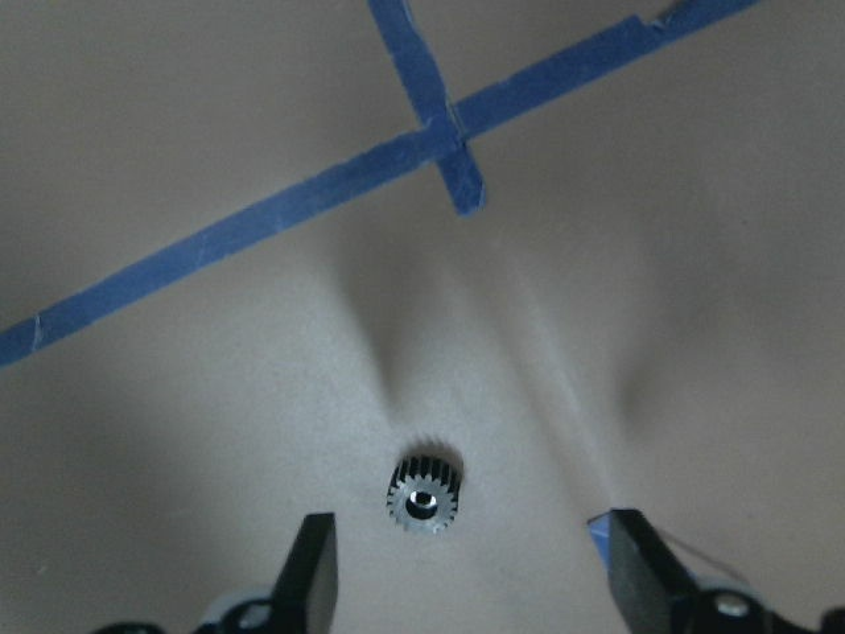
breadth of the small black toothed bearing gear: 2 centimeters.
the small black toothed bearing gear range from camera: 18 centimeters.
